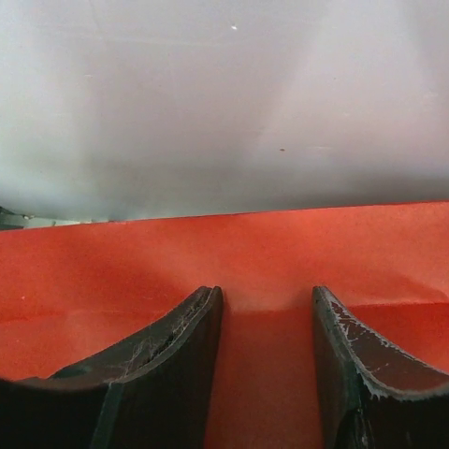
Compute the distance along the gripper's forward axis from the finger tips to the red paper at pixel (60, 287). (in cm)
0.6 cm from the fingertips.
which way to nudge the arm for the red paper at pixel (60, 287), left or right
Left, no doubt.
